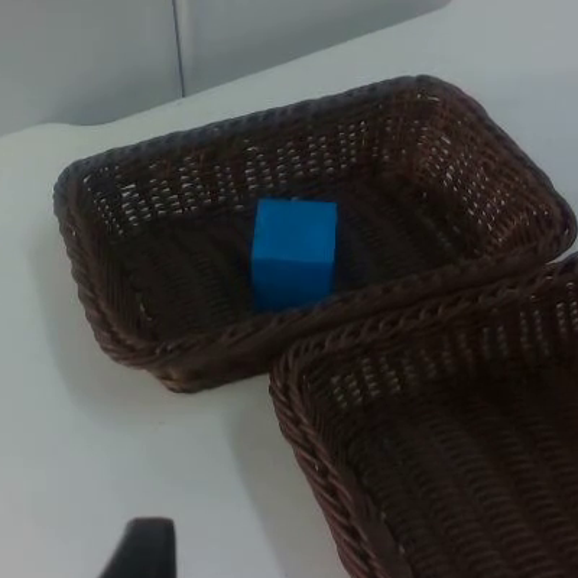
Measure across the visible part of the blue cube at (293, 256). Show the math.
Physical size ≈ 4.9 cm
Opposite edges: (251, 254), (334, 259)
Apparent size = √((334 - 251)² + (259 - 254)²) = 83 px
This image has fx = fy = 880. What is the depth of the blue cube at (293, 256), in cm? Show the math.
Distance = focal length · physical size / apparent size = 880 · 4.9 / 83 = 52.0 cm
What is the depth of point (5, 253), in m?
0.645
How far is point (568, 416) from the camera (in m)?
0.504
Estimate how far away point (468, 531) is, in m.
0.462
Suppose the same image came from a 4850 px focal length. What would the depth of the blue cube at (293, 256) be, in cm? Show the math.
Distance = focal length · physical size / apparent size = 4850 · 4.9 / 83 = 286.3 cm
